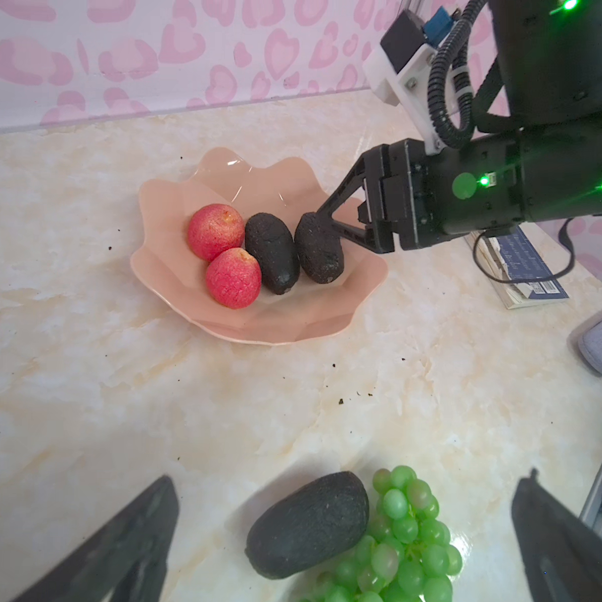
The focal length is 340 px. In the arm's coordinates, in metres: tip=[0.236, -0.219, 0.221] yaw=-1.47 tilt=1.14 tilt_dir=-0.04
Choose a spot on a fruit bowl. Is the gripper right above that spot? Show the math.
Fruit bowl: at (312, 312)
Going straight down, the gripper lands at: (265, 547)
Error right in the image ≈ 0.026 m
Error up in the image ≈ 0.195 m
Image right, in the arm's axes = (cos(yaw), sin(yaw)) = (cos(-1.47), sin(-1.47)) = (0.101, -0.995)
Image up, in the arm's axes = (-sin(yaw), cos(yaw)) = (0.995, 0.101)
Move = error right × image right + error up × image up = 0.026 × (0.101, -0.995) + 0.195 × (0.995, 0.101) = (0.197, -0.006) m
New position = tip + move = (0.236, -0.219) + (0.197, -0.006) = (0.433, -0.225) m
Distance to move = √(0.197² + (-0.006)²) = 0.197 m
Lined up (within 0.02 m)? 0.197 ≥ 0.02, so no
